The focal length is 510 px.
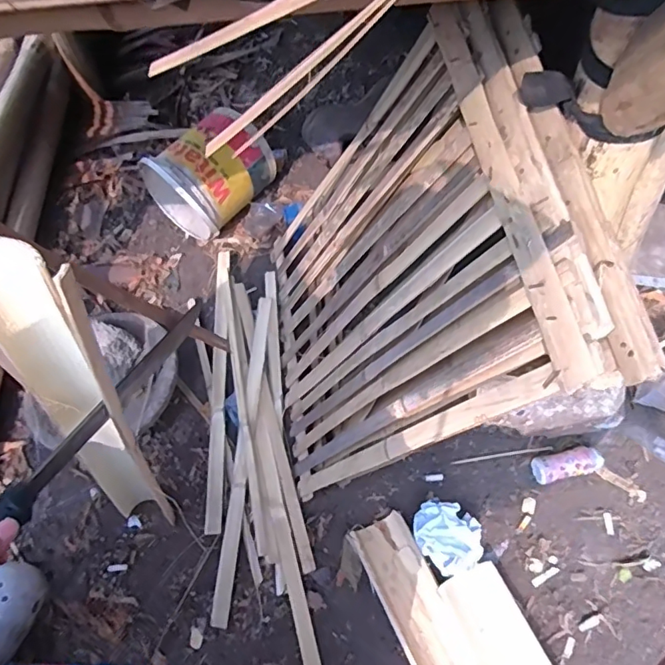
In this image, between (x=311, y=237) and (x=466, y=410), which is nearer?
(x=466, y=410)

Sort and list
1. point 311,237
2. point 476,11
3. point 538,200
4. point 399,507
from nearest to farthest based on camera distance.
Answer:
point 538,200, point 476,11, point 399,507, point 311,237

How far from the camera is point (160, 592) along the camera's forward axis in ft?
2.328

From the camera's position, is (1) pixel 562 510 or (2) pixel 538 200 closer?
(2) pixel 538 200

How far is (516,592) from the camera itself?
0.664 meters

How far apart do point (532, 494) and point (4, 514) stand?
631mm

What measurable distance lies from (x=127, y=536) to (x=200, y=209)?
0.554 metres

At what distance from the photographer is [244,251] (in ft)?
3.282

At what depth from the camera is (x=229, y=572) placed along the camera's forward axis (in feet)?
2.342

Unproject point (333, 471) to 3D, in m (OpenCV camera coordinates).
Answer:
(0.002, 0.180, 0.662)

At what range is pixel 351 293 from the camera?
0.701m

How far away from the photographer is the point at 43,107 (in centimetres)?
113.1

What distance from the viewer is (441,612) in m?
0.657

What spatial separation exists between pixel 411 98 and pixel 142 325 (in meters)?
0.559

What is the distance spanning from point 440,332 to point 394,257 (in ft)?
0.445

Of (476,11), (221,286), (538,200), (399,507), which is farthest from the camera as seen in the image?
(221,286)

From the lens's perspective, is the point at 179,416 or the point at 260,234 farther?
the point at 260,234

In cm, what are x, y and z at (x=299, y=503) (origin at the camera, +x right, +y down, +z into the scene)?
(-4.8, 24.8, 74.0)

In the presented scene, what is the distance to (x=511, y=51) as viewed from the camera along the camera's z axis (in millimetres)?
542

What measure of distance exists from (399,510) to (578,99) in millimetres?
538

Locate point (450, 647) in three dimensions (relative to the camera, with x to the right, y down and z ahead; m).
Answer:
(0.148, 0.395, 0.641)

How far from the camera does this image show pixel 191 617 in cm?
69.4

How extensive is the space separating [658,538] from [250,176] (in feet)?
2.836
